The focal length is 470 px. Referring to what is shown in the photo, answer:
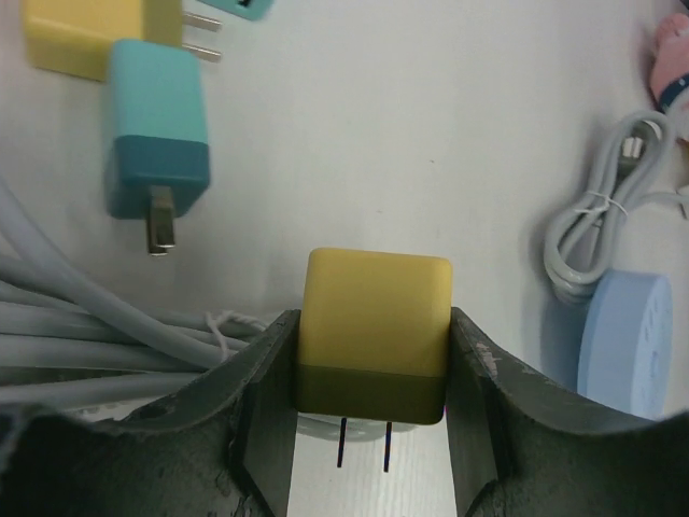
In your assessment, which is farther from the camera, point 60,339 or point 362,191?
point 362,191

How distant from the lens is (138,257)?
0.551 feet

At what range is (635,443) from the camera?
0.040 metres

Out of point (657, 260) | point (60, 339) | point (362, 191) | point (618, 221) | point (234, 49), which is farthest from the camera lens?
point (657, 260)

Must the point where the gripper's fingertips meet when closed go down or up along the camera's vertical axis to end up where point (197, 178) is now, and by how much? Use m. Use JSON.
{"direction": "up", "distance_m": 0.043}

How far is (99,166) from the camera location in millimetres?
167

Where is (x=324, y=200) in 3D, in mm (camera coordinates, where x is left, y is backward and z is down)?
(9, -212, -26)

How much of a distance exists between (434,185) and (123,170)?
0.161 metres

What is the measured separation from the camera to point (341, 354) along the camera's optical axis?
12.0cm

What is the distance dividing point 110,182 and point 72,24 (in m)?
0.048

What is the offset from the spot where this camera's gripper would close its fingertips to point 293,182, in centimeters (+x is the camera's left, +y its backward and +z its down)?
(3.1, -5.6, -5.2)

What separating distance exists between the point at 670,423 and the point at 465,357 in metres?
0.066

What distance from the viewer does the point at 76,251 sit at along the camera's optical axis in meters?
0.159

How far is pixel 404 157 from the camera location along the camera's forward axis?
0.242m

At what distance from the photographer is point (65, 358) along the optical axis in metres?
0.130

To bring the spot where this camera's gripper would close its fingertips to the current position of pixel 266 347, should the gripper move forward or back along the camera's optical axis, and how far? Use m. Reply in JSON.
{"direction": "back", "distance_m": 0.040}

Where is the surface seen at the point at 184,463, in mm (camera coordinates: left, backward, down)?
(19, -56, 24)

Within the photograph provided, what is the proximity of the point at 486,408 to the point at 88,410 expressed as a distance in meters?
0.119

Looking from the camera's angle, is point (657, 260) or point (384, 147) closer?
point (384, 147)

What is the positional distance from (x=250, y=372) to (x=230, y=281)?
93mm

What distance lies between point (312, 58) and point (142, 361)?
15.5 centimetres

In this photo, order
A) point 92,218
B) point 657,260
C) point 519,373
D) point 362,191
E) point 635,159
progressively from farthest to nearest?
point 657,260, point 635,159, point 362,191, point 92,218, point 519,373

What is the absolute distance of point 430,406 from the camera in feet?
0.392

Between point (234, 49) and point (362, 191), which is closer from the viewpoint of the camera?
point (234, 49)

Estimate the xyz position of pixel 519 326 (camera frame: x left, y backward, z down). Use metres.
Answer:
(-0.103, -0.266, 0.040)

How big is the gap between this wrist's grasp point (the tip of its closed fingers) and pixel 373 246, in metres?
0.077

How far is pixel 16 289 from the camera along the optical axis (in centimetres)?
13.8
